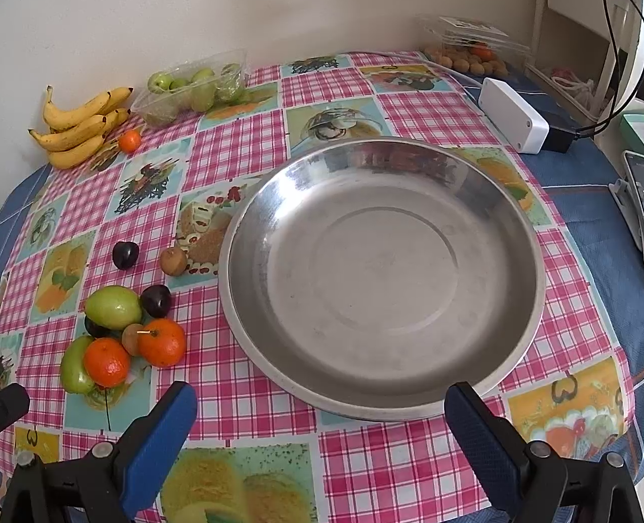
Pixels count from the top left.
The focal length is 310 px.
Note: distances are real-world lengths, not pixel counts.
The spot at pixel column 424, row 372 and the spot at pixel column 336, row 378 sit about 5.8 cm from each other.
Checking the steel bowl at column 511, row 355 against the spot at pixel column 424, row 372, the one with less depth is the steel bowl at column 511, row 355.
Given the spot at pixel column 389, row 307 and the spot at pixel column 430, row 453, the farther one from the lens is the spot at pixel column 389, row 307.
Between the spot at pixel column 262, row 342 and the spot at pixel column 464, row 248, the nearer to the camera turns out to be the spot at pixel column 262, row 342.
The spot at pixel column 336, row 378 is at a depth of 18.7 cm.
